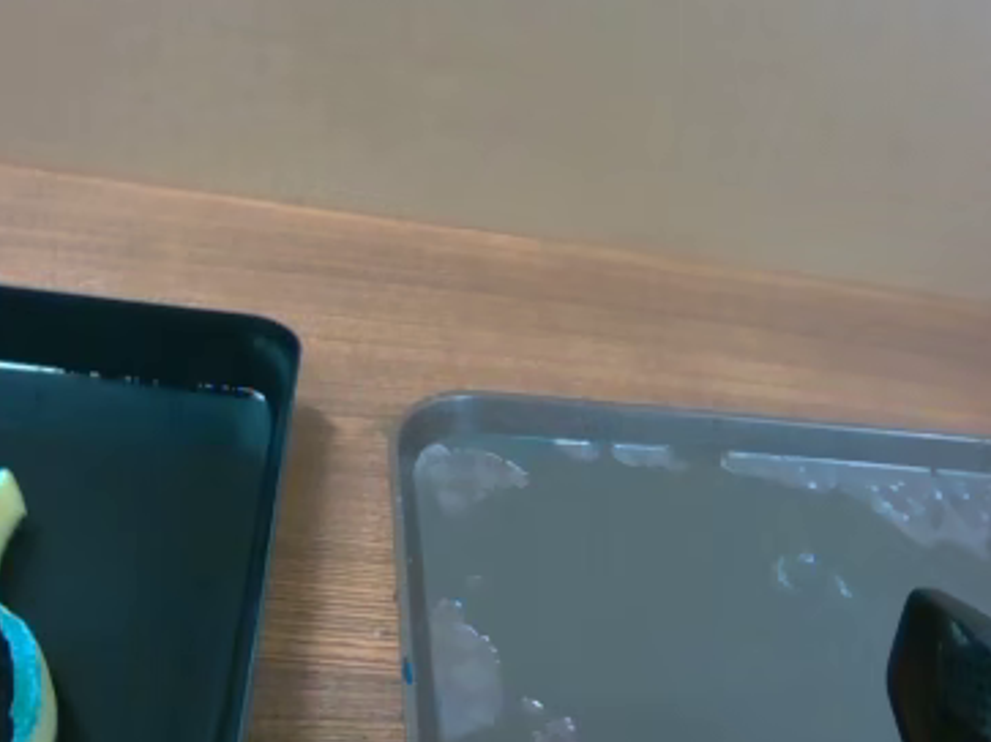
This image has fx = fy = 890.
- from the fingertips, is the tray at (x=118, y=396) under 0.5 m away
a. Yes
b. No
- a
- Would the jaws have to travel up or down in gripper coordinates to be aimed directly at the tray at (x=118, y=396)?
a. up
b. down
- b
